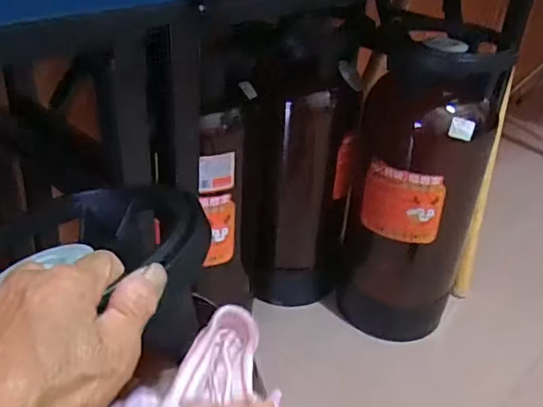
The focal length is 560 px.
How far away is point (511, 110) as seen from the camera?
2246mm

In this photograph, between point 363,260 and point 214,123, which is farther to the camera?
point 363,260

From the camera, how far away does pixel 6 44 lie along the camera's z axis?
0.73 m

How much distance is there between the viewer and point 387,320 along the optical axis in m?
1.15

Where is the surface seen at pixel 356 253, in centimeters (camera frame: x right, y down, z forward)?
(17.3, 10.0, 113.7)

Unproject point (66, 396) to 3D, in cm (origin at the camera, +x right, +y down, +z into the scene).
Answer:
(-8.5, 8.0, 23.3)

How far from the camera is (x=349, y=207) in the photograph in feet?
3.65

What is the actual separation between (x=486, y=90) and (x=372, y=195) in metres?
0.25

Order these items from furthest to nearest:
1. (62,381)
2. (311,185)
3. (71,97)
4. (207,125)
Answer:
(311,185) → (207,125) → (71,97) → (62,381)

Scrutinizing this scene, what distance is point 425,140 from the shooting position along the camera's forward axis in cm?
96.2

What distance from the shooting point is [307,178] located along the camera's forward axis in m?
1.08

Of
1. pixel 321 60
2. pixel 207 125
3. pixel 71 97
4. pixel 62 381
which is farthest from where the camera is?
pixel 321 60

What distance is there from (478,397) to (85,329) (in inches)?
40.14

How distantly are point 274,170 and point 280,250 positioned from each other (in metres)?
0.18

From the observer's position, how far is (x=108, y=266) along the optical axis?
0.29 metres

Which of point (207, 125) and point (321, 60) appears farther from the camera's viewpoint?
point (321, 60)

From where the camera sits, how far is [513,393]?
3.499 feet

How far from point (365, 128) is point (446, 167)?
16.5 centimetres

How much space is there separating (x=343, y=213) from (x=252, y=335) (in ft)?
2.48

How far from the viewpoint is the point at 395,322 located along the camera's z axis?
1.14 m

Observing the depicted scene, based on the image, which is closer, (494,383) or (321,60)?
(321,60)

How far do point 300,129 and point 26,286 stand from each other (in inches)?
31.87

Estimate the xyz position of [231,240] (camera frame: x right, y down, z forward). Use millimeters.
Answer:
(-68, 63, 972)
